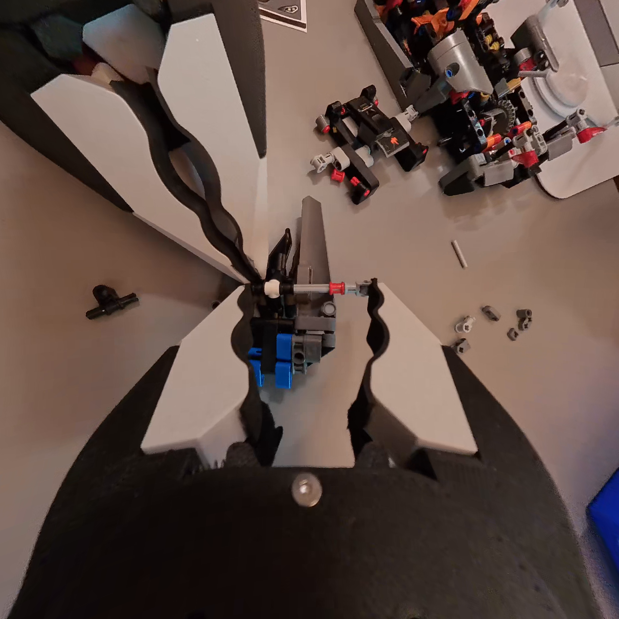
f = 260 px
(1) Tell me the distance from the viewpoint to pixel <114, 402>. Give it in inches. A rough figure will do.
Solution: 5 inches
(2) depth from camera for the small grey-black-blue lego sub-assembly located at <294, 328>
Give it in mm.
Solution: 141 millimetres
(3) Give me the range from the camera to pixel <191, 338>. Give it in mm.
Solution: 92 millimetres
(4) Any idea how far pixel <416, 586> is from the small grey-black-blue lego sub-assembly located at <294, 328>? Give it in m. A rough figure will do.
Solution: 0.11 metres
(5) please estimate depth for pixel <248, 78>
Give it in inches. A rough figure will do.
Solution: 4 inches
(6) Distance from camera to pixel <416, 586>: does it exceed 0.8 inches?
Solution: yes
